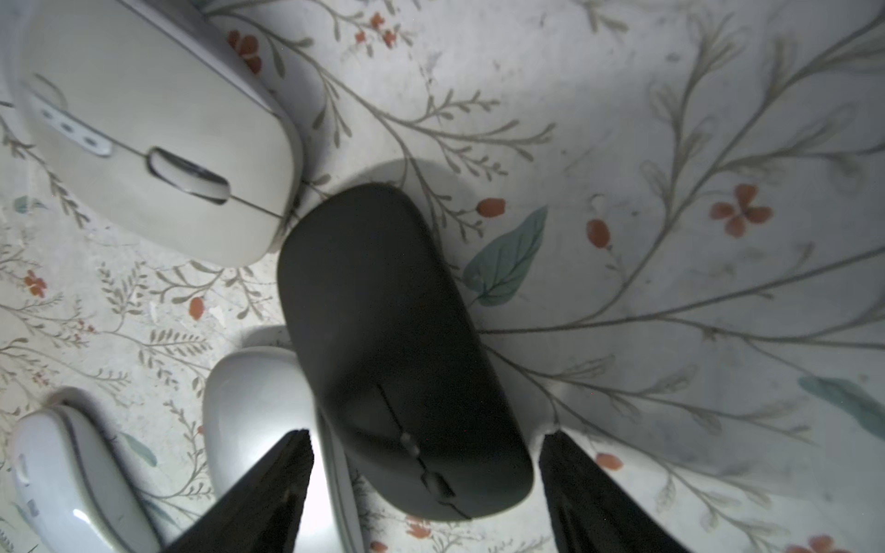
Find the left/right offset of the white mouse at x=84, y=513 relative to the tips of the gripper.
17.3 centimetres left or so.
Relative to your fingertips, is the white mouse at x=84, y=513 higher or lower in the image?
In the image, the white mouse at x=84, y=513 appears lower than the fingertips.
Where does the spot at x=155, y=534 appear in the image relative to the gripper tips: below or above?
In the image, the spot at x=155, y=534 is below the gripper tips.
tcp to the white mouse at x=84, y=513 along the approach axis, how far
Roughly 2.4 centimetres.
